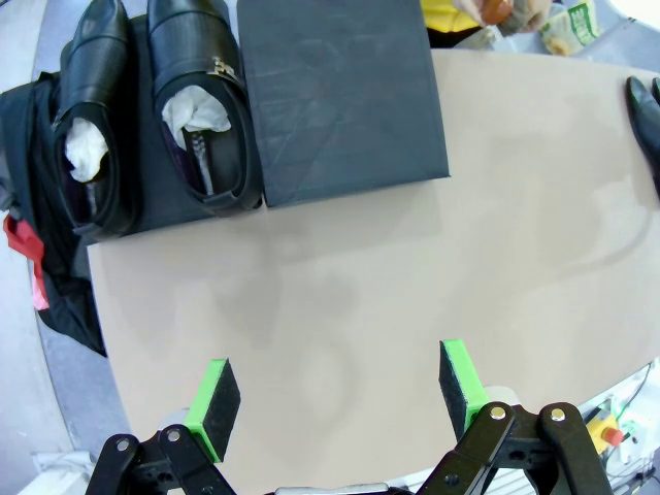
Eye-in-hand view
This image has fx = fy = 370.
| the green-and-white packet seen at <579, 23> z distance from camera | 1267 mm |
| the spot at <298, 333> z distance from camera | 457 mm |
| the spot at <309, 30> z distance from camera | 359 mm |
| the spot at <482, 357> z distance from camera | 482 mm |
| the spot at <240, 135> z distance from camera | 303 mm |
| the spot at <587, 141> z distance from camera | 515 mm |
